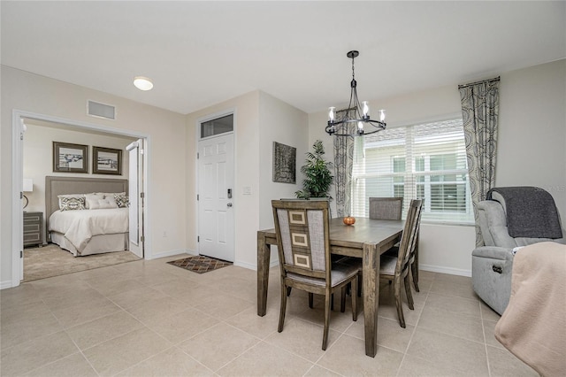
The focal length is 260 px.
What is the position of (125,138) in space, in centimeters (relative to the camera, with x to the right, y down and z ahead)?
(-405, -128, 673)

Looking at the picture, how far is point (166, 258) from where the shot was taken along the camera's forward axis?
4383 mm

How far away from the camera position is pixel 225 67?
10.4 ft

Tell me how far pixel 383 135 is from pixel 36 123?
22.2ft

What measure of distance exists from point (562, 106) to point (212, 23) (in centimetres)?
384

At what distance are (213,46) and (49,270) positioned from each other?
380 cm

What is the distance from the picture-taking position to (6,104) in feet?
9.93

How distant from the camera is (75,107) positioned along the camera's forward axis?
11.7 feet

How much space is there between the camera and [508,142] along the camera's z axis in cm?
322

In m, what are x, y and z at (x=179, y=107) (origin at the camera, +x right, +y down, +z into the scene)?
(-1.79, -1.40, 4.55)

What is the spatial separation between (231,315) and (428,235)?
115 inches

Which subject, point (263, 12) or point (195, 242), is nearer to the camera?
point (263, 12)

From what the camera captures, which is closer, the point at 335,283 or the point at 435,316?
the point at 335,283

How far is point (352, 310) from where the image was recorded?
2.32 m

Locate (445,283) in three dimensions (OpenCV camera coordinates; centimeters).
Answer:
(195, 114, 315)

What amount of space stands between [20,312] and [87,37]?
2621 millimetres

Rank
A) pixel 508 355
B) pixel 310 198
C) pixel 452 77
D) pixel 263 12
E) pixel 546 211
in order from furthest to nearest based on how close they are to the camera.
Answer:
pixel 310 198 → pixel 452 77 → pixel 546 211 → pixel 263 12 → pixel 508 355

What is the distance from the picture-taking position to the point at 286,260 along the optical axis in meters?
2.01

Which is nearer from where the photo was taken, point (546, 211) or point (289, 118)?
point (546, 211)

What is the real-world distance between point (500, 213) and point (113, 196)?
7275 millimetres

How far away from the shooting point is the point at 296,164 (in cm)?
462

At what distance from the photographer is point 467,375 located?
1548mm

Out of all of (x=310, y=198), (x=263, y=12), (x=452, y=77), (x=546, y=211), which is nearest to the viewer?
(x=263, y=12)
